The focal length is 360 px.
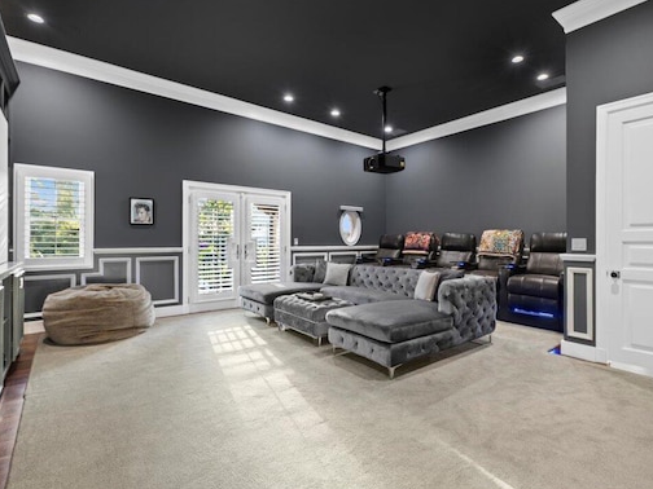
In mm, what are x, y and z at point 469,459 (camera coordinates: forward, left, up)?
(1893, -766, -1148)

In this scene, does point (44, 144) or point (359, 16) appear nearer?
point (359, 16)

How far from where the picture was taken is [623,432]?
6.93 ft

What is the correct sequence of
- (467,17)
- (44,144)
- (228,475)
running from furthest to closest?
(44,144), (467,17), (228,475)

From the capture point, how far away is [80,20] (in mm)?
3871

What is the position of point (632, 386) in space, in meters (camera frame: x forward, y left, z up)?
(2.80, -2.48, -1.15)

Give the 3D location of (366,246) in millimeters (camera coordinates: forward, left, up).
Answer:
(8025, -903, -39)

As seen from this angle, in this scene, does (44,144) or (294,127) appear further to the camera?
(294,127)

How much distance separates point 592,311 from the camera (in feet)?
11.0

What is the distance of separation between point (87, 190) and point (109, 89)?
1.44 metres

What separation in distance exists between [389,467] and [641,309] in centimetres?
279

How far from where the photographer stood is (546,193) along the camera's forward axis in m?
5.54

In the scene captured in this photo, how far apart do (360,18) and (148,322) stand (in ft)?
14.1

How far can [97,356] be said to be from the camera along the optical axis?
12.4ft

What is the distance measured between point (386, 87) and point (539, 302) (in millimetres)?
3676

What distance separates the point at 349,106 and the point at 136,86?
10.5 ft

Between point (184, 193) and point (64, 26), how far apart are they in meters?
2.36

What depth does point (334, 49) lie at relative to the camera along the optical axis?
4260 mm

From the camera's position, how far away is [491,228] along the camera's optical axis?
626 centimetres

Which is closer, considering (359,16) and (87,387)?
(87,387)

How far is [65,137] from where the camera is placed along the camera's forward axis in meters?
4.83

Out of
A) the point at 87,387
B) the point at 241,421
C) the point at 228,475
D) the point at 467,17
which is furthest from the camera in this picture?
the point at 467,17

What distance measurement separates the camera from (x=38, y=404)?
2.72 meters
